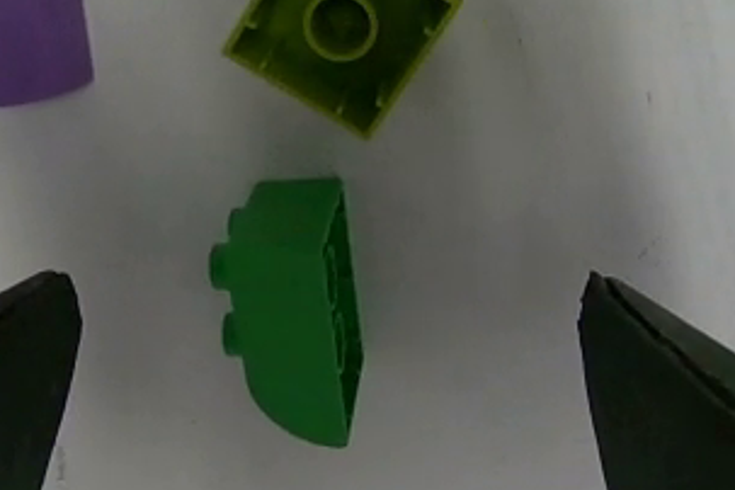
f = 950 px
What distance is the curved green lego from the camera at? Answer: roughly 0.19 m
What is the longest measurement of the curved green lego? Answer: roughly 0.05 m
